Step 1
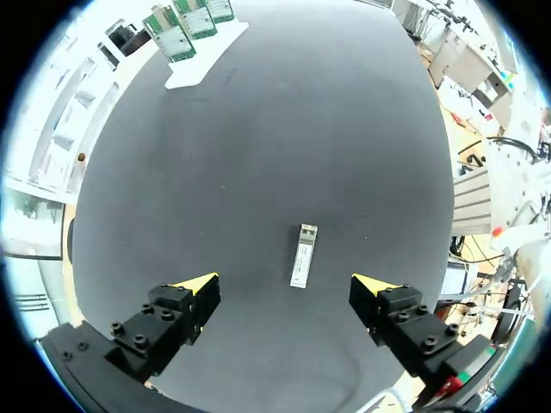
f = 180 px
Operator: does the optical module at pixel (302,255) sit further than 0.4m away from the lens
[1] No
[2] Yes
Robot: 1
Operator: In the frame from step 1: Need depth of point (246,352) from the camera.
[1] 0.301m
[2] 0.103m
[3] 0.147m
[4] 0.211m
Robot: 3
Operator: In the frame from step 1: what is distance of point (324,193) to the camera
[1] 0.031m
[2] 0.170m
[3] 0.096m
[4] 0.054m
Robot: 2
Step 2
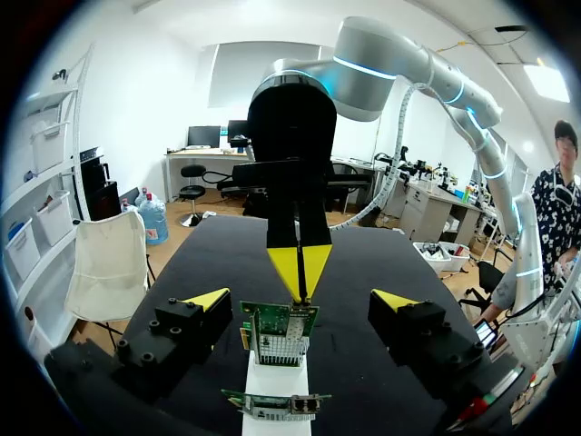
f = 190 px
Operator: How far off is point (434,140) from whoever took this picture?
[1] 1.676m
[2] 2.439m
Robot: 2
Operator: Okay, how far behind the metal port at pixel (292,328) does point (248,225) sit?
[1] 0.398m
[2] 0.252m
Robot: 1
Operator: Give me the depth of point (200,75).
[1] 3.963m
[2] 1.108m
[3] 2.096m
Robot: 3
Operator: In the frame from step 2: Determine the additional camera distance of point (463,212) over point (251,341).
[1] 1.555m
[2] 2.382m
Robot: 1
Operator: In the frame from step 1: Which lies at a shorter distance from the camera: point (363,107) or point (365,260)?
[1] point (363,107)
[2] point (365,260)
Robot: 2
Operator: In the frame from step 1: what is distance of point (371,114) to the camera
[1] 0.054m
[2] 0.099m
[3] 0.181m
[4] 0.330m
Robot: 3
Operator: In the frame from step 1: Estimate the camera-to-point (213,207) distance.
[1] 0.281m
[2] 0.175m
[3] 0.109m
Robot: 2
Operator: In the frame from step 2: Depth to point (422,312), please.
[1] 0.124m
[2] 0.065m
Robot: 2
